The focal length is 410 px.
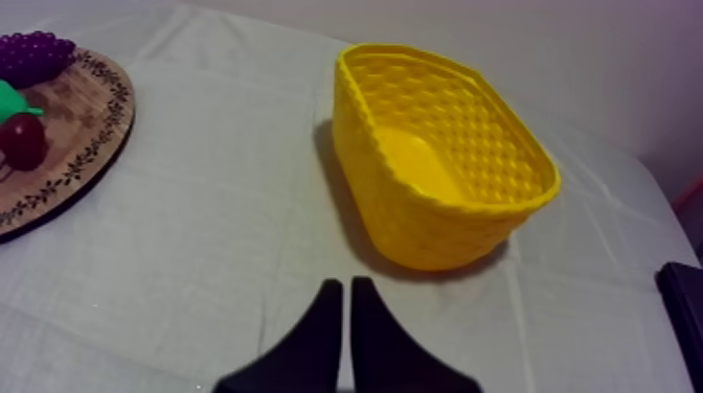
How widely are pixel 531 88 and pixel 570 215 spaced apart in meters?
0.27

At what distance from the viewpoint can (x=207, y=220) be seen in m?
0.31

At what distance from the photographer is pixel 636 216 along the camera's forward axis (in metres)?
0.55

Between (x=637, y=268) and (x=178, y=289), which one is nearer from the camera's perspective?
(x=178, y=289)

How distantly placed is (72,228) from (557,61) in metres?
0.71

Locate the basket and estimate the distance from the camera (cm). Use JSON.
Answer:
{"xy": [439, 157], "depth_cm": 45.2}

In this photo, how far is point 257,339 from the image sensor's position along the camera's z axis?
25.8 centimetres

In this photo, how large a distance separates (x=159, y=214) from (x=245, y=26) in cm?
37.2

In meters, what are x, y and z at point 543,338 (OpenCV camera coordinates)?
(0.165, 0.129, 0.331)

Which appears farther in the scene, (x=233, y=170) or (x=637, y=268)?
(x=637, y=268)

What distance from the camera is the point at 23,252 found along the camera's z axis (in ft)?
0.75

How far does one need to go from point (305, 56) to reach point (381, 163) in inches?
12.66

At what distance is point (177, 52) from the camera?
457mm

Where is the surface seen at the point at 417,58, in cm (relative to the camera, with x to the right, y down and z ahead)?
(5.8, -14.8, 41.1)

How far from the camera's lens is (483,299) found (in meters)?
0.34

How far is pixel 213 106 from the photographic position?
0.41 m

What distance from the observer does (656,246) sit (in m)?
0.51

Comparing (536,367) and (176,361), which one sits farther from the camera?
(536,367)
